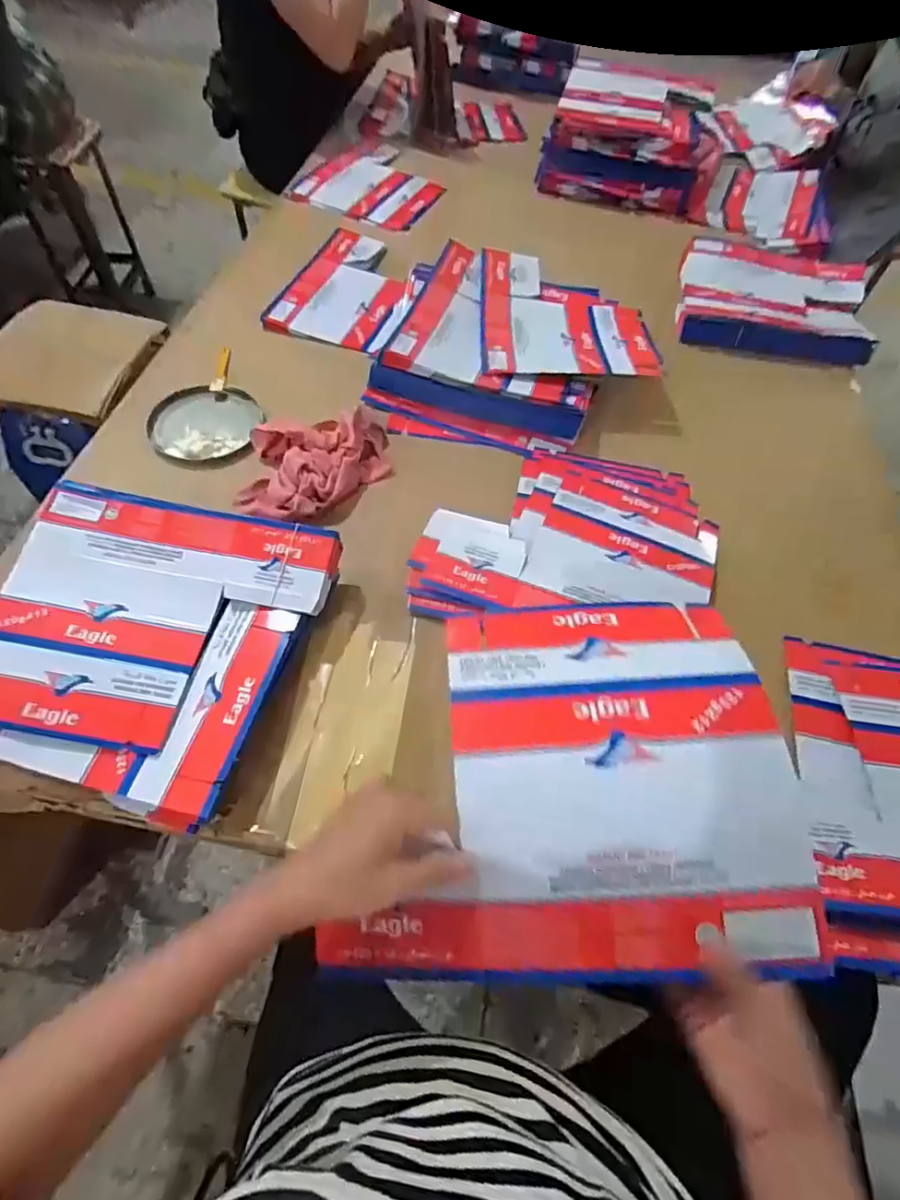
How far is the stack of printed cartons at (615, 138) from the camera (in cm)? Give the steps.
Edges: (549, 125), (700, 156)
Real size ~ 35.6 cm
Apparent size = sqrt((700 - 549)**2 + (156 - 125)**2) = 154 px
Focal length ~ 590 px
Distance from the camera = focal length * real size / apparent size = 590 * 35.6 / 154 = 136.4 cm
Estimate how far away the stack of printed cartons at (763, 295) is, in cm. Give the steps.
Edges: (678, 303), (877, 338)
Real size ~ 38.0 cm
Apparent size = sqrt((877 - 678)**2 + (338 - 303)**2) = 202 px
Distance from the camera = focal length * real size / apparent size = 590 * 38.0 / 202 = 111.0 cm
